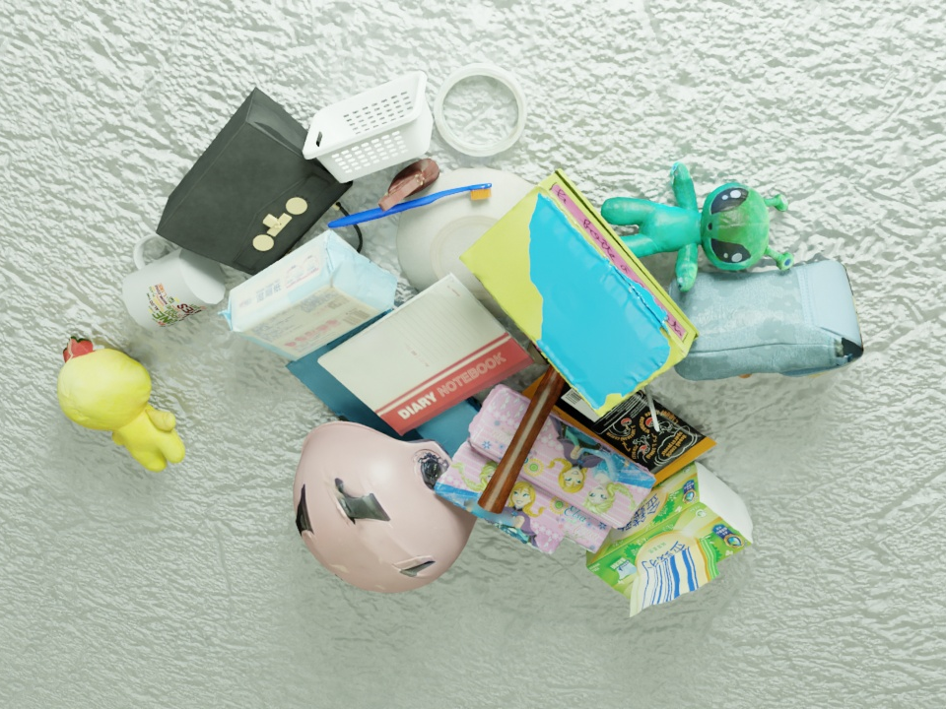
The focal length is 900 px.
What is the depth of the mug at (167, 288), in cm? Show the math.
Edge pixels: (121, 285), (225, 285)
Physical span ≈ 12.1 cm
Apparent span = 225 - 121 = 104 px
Depth = focal length × physical span / apparent span = 900 × 12.1 / 104 = 104.7 cm
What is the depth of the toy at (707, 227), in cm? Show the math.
Edge pixels: (601, 207), (786, 207)
Physical span ≈ 18.8 cm
Apparent span = 786 - 601 = 185 px
Depth = focal length × physical span / apparent span = 900 × 18.8 / 185 = 91.5 cm
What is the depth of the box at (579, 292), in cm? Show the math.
Edge pixels: (509, 211), (653, 378)
Physical span ≈ 22.0 cm
Apparent span = √((653 - 509)² + (378 - 211)²) = 221 px
Depth = focal length × physical span / apparent span = 900 × 22.0 / 221 = 89.6 cm
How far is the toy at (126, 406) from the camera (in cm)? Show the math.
Edge pixels: (59, 371), (185, 453)
Physical span ≈ 19.4 cm
Apparent span = √((185 - 59)² + (453 - 371)²) = 150 px
Depth = focal length × physical span / apparent span = 900 × 19.4 / 150 = 116.4 cm
